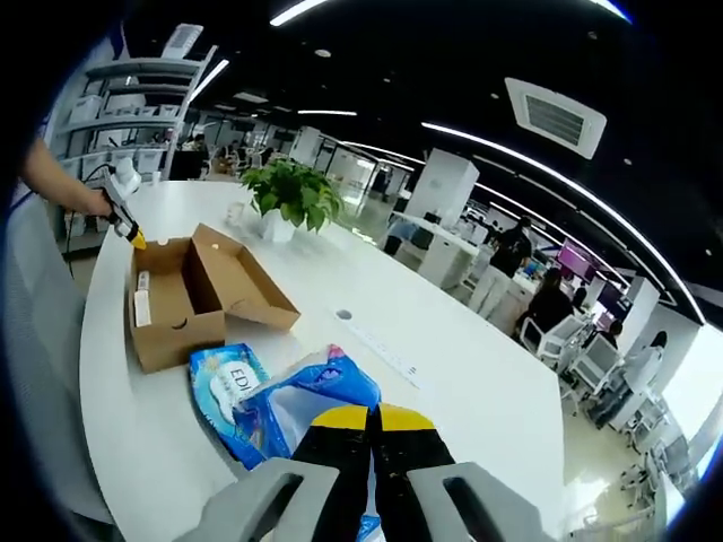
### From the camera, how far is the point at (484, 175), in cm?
Close to 524.5 centimetres.

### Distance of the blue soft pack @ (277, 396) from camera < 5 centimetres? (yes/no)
No.

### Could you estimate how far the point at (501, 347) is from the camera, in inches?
Estimated at 29.9 inches.

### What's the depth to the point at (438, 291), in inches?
About 39.6 inches from the camera.

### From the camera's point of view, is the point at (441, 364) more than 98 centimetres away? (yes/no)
No.

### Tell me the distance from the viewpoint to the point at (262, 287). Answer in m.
Estimated at 0.493 metres.

